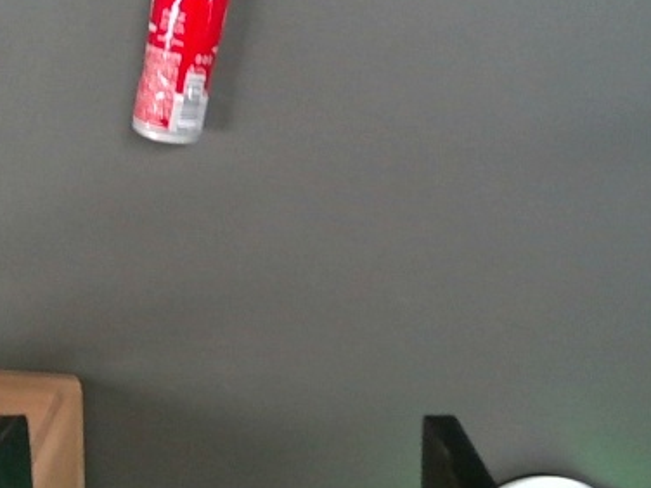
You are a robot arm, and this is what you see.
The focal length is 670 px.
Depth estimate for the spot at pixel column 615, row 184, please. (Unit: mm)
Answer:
572
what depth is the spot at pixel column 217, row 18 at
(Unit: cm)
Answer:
44.6
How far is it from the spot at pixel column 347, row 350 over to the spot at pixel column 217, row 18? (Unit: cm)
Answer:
30.9
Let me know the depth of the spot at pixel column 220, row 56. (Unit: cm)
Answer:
49.2
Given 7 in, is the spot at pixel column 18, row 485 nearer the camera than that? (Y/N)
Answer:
Y.
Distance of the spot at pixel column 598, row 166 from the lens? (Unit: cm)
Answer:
56.3
